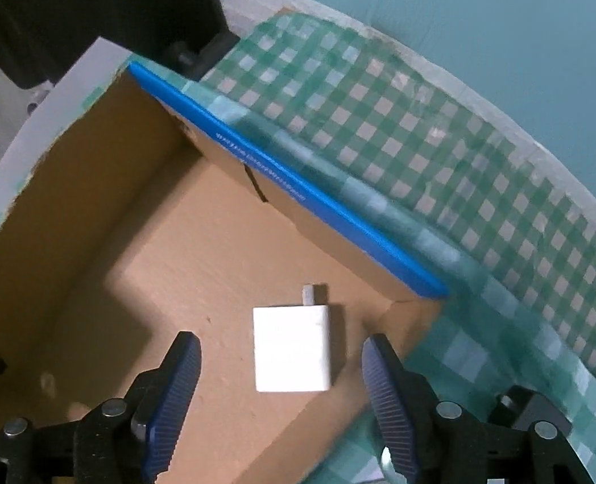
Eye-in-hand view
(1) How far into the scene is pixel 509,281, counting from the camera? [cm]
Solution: 57.0 cm
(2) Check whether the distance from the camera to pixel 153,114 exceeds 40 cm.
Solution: no
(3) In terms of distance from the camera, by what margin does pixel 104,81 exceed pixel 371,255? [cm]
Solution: 13.7 cm
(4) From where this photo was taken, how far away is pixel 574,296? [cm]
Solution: 55.2 cm
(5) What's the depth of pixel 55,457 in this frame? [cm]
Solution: 5.5 cm
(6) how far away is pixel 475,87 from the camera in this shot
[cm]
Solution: 57.6 cm
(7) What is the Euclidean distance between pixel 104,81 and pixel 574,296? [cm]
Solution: 86.3 cm
